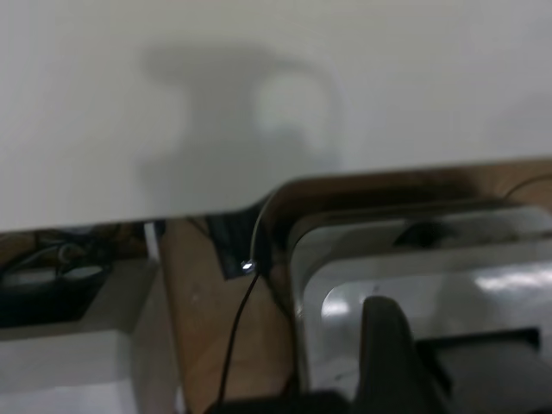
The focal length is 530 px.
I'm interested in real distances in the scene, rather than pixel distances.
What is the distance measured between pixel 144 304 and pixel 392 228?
0.508 m

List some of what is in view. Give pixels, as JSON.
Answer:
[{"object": "cable", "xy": [236, 322]}]

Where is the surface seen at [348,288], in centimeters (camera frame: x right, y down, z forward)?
(9.8, 11.1, 77.4)

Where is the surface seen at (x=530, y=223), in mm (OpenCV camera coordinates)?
(478, 21, 1024)

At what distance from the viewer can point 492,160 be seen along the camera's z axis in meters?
0.449

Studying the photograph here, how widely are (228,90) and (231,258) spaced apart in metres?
0.918

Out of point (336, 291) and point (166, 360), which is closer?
point (336, 291)

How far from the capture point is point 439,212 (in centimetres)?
105.4

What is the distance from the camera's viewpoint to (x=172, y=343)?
4.481 feet

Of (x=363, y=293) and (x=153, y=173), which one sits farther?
(x=363, y=293)

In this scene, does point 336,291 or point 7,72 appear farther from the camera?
point 336,291

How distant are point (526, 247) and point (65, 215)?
2.129ft

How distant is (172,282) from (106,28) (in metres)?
0.985

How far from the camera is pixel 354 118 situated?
42.8 cm

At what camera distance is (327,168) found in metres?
0.437

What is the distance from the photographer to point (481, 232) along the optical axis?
1.024 metres

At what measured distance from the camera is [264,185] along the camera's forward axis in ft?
1.432

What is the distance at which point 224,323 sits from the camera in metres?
1.364
